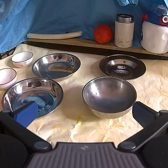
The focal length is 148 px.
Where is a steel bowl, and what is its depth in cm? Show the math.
Location: (109, 97)
Opposite edges: (82, 97), (136, 97)
Apparent span = 136 - 82 = 54 px
True span ≈ 12.8 cm
Distance from the camera = focal length · true span / apparent span = 148 · 12.8 / 54 = 35.1 cm
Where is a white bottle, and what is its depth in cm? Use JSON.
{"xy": [157, 32], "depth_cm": 41.1}
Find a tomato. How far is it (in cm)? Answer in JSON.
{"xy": [103, 34], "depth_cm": 51.1}
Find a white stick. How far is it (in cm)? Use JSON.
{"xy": [54, 35], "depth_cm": 58.1}
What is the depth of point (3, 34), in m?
0.50
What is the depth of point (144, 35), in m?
0.46
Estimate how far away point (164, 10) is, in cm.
38.2
